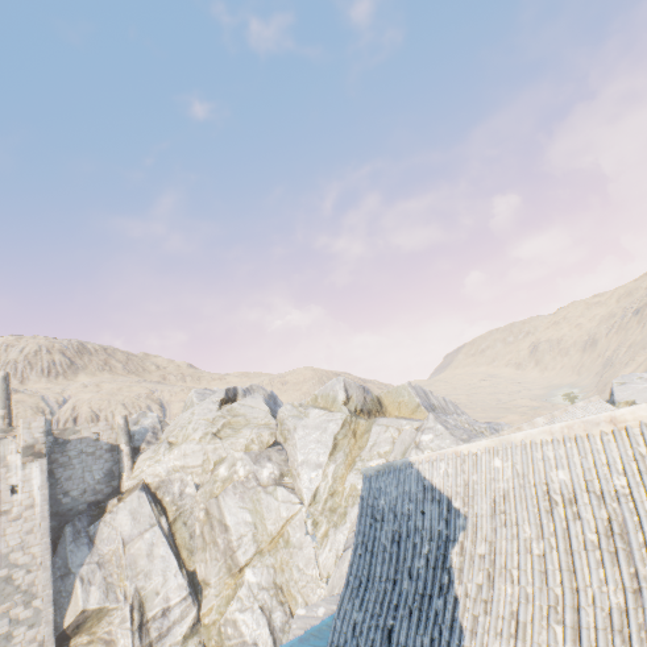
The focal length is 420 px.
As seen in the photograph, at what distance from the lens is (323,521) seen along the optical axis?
28.7m

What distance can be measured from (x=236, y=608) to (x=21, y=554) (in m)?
14.2

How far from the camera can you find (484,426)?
34443mm

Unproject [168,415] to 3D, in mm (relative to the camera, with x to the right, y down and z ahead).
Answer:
(-25555, 15239, 68862)

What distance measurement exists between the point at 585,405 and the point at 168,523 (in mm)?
30451

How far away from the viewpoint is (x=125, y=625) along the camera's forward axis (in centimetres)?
2799

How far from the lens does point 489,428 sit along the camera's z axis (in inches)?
1364

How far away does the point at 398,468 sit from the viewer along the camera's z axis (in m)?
9.89

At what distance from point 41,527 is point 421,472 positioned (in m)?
30.1

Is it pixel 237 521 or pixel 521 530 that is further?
pixel 237 521

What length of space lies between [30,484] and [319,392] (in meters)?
21.9

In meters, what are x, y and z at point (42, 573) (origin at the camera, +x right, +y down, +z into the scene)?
(-18.15, 16.19, 27.47)

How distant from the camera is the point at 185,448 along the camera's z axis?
117 ft

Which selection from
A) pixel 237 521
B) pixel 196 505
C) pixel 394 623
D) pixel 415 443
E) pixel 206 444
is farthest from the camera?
pixel 206 444

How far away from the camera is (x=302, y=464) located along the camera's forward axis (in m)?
31.3

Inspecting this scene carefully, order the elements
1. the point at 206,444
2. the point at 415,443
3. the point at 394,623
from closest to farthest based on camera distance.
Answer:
the point at 394,623 < the point at 415,443 < the point at 206,444

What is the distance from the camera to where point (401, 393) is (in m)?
37.8

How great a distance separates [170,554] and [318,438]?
519 inches

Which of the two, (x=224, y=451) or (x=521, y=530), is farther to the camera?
(x=224, y=451)

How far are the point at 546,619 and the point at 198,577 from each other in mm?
30383

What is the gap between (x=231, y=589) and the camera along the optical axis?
28725 mm

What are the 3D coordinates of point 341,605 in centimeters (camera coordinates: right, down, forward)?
(34, 563, 881)
